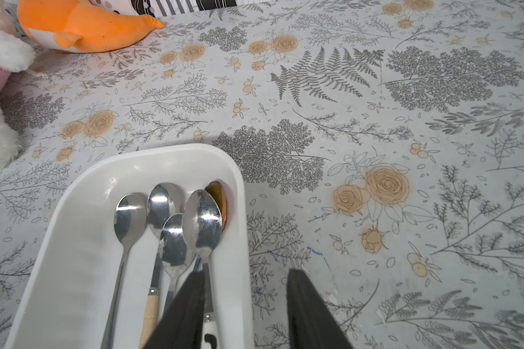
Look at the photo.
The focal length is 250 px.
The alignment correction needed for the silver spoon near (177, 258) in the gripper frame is 6.1 cm to the left and 9.8 cm down.
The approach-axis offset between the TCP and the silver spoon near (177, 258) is 9.2 cm.
